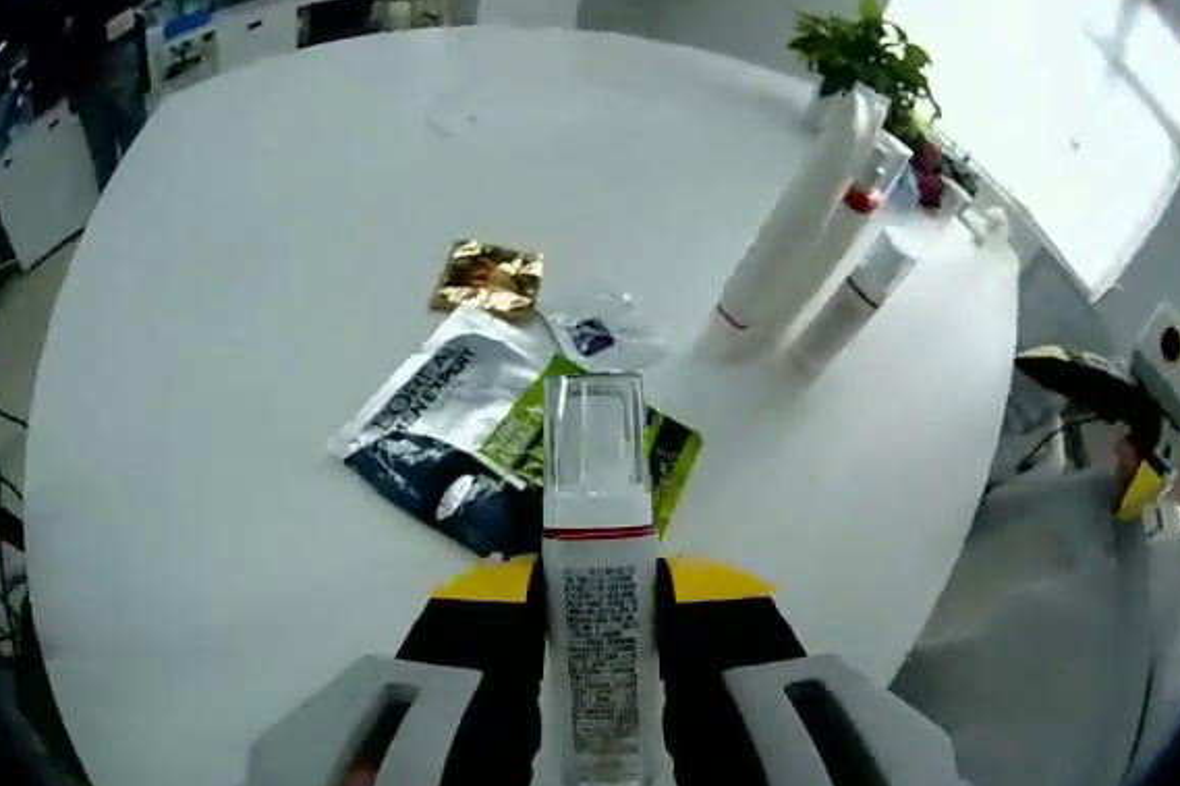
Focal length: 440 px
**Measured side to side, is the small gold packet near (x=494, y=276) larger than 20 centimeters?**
No

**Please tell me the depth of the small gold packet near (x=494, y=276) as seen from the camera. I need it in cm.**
Approximately 27.4 centimeters

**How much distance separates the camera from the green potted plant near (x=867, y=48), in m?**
Approximately 0.598 meters

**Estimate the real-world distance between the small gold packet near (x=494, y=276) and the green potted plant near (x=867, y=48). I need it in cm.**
Approximately 97.3 centimeters

